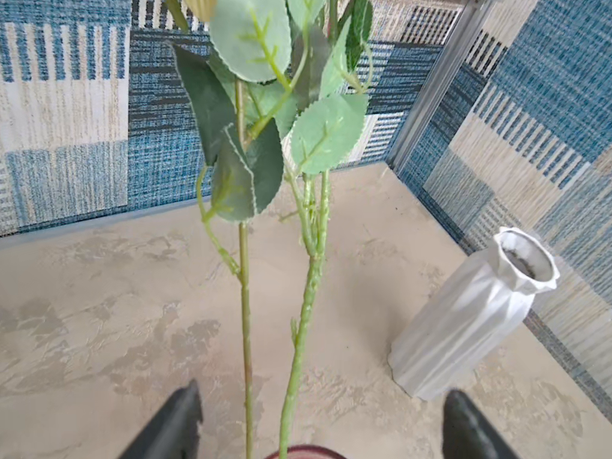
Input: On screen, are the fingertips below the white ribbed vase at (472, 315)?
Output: Yes.
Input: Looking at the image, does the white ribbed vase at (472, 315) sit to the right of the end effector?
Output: Yes.
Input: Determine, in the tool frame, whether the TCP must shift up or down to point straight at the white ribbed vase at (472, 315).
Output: Down.
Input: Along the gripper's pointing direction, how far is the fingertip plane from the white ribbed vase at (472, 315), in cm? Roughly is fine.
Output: 25cm.
